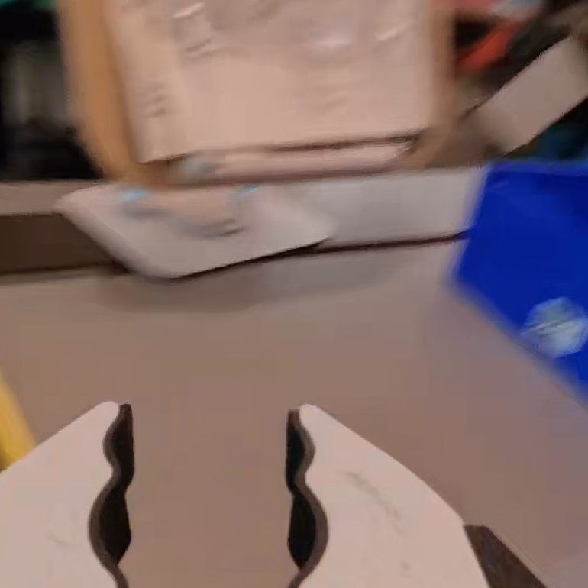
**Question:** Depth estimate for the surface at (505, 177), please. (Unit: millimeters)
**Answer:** It's 630 mm away.

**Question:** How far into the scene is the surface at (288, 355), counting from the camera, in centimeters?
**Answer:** Somewhere near 47.0 cm.

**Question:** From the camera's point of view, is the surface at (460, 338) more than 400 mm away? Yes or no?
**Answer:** yes

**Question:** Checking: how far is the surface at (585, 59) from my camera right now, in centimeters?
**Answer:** It's roughly 362.4 cm from the lens.

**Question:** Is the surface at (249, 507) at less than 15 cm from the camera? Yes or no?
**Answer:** no

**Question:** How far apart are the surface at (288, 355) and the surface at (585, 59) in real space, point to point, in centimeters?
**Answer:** roughly 359.1 cm

